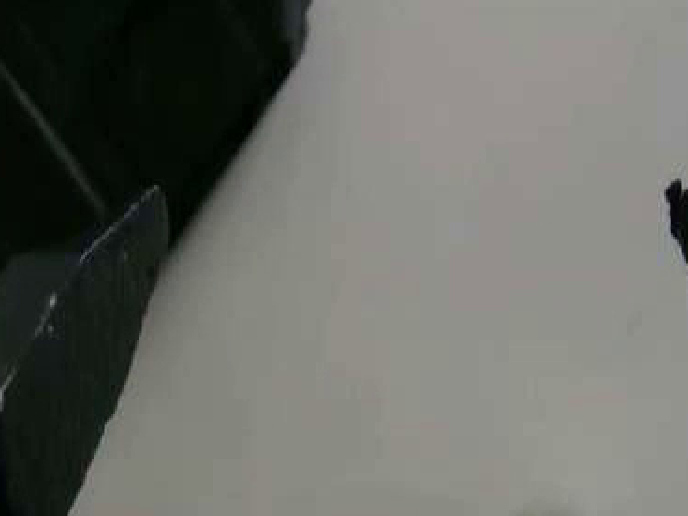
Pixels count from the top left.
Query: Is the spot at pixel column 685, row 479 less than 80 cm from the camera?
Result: yep
